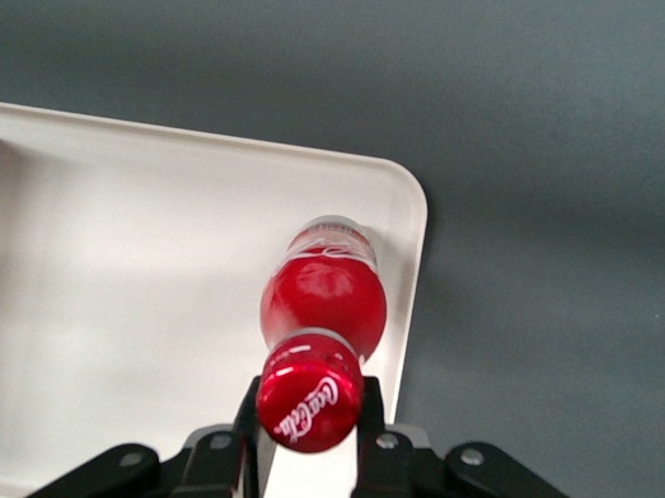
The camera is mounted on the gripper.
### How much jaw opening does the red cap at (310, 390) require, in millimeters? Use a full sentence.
The true width of the red cap at (310, 390) is 26 mm.

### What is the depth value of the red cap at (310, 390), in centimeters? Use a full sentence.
Relative to the camera, the red cap at (310, 390) sits at a depth of 12.2 cm.

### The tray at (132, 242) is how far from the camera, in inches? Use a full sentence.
In this image, the depth of the tray at (132, 242) is roughly 13.2 in.

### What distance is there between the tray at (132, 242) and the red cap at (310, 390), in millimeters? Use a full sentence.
The estimated distance from the red cap at (310, 390) to the tray at (132, 242) is 255 mm.

